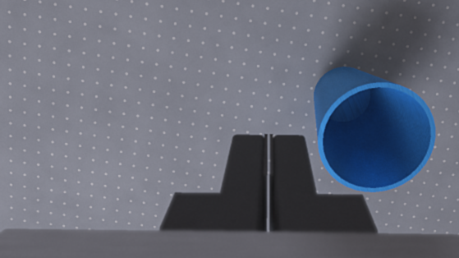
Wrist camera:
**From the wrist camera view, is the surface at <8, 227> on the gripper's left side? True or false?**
true

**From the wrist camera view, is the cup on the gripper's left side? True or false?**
false

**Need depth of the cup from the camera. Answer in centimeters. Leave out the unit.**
30.6

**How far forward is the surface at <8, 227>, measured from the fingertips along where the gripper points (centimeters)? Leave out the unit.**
17.2

